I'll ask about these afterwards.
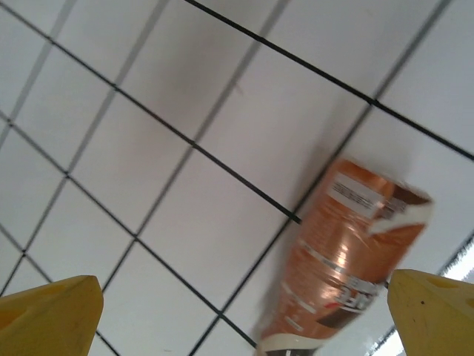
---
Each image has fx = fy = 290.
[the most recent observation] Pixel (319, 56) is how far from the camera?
21.8 cm
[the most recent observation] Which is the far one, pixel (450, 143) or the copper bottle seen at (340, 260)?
pixel (450, 143)
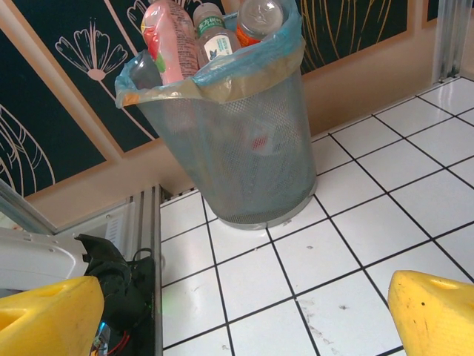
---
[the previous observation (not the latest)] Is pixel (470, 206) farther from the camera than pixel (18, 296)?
yes
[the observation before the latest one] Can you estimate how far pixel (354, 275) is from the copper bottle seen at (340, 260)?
1.1 cm
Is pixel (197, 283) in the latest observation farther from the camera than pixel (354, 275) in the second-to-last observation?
yes
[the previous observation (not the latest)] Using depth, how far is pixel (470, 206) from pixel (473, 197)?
0.6 cm
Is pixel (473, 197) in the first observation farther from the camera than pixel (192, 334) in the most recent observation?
no
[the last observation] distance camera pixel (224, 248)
49.8 cm
